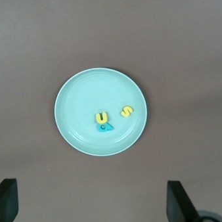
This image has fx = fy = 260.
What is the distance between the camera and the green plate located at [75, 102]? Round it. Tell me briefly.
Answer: Depth: 56 cm.
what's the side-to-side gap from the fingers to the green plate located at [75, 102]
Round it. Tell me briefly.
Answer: I'd say 6 cm to the left.
